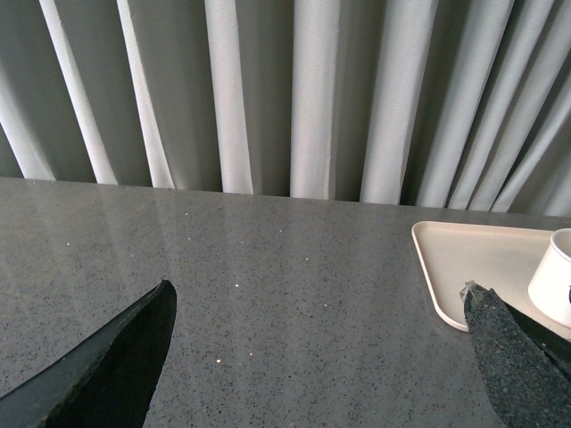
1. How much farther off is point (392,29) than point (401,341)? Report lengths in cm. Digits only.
10.7
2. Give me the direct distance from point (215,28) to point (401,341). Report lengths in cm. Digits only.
48.0
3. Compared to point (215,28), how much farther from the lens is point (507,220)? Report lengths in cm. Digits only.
10.9
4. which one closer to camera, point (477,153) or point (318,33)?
point (318,33)
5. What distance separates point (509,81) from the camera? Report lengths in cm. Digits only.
49.8
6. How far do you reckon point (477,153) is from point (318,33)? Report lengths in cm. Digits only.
31.4
